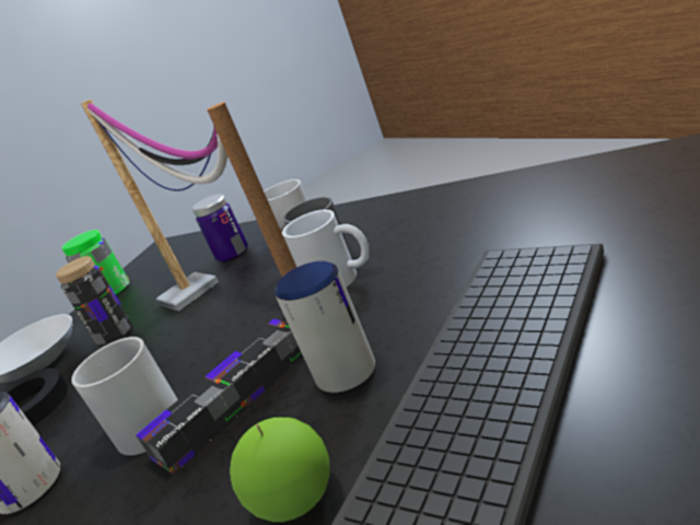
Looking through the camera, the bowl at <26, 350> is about 38 inches away.
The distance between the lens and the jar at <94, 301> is 33 inches.
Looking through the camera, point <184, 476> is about 22 inches away.
